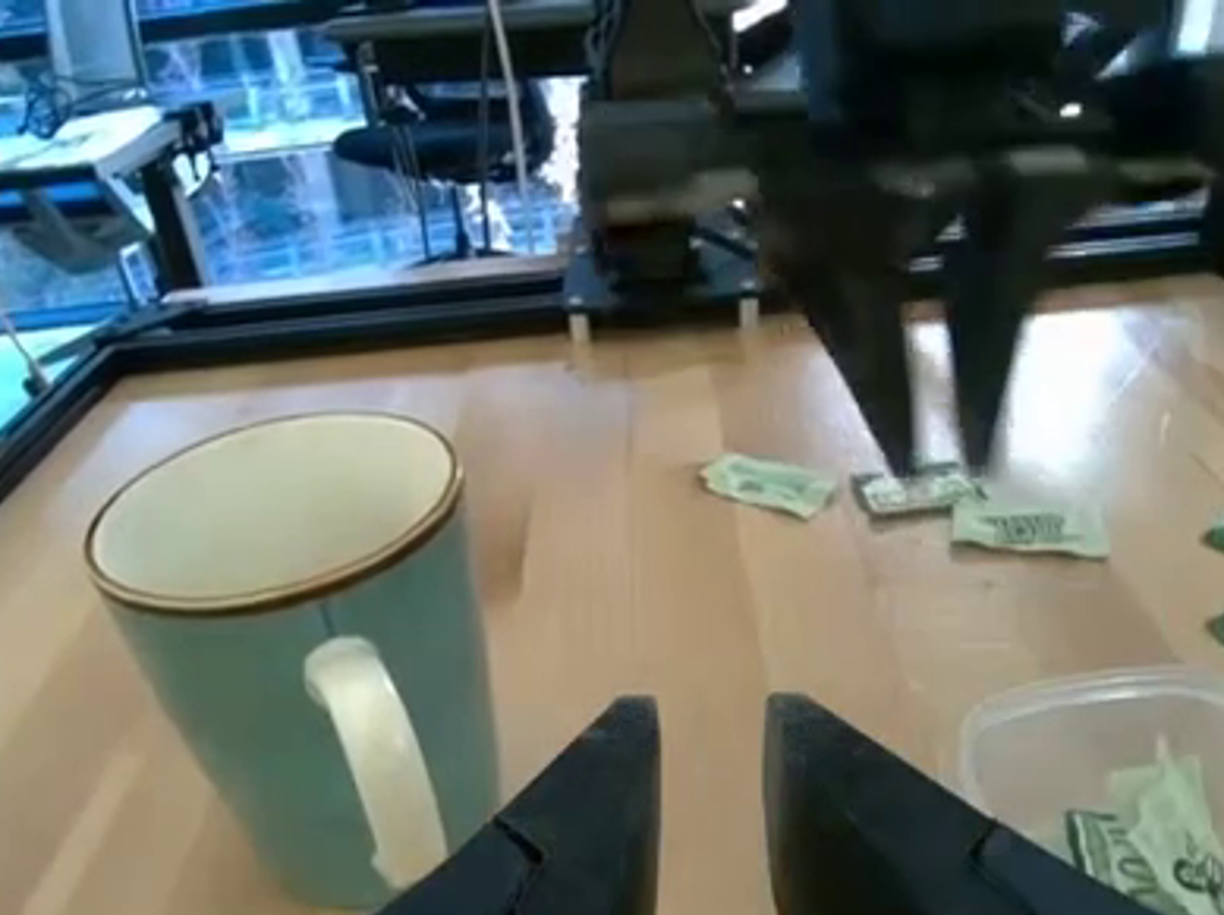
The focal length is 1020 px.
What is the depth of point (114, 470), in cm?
56.2
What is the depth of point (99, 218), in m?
2.66
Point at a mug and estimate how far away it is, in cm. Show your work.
Location: (275, 548)
Edges: (180, 735), (468, 567)
Apparent size = √((468 − 180)² + (735 − 567)²) = 333 px
Actual size ≈ 8.3 cm
Depth = focal length × actual size ÷ apparent size = 1020 × 8.3 ÷ 333 = 25.4 cm
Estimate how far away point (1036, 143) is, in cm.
26.1
